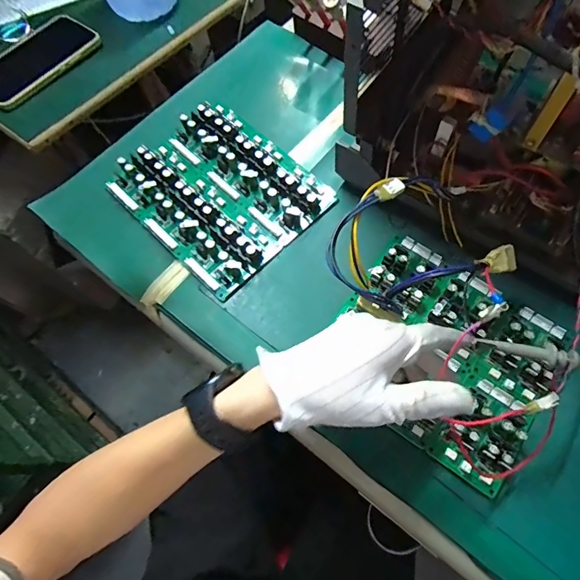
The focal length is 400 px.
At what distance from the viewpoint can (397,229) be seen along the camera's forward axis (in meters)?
0.43

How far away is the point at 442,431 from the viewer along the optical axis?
1.127 ft

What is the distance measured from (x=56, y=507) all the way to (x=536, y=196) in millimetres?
484

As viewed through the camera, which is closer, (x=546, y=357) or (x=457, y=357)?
(x=546, y=357)

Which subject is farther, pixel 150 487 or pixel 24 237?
pixel 24 237

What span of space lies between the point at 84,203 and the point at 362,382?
39.5 cm

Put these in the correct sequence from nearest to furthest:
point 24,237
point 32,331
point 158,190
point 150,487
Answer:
point 150,487 → point 158,190 → point 24,237 → point 32,331

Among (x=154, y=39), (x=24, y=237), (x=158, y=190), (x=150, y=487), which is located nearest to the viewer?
(x=150, y=487)

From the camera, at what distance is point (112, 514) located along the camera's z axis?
0.32m

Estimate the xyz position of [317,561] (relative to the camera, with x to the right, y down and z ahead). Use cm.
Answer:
(3.6, 32.6, 47.3)

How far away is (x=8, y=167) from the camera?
95.3 cm

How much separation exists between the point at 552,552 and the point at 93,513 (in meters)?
0.36

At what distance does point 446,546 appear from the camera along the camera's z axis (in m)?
0.35

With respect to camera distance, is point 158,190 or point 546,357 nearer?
point 546,357

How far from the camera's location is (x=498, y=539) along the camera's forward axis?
323 mm

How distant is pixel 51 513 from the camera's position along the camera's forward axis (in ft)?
1.07

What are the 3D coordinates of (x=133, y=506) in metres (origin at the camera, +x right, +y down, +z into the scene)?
(-0.118, 0.169, 0.326)

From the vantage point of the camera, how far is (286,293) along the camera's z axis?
41.7 cm

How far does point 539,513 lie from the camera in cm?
32.0

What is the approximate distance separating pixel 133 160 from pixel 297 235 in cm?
20.8

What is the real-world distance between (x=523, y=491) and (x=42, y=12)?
0.88m

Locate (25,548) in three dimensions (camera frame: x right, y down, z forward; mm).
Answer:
(-192, 192, 321)

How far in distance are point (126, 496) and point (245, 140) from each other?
37.1cm
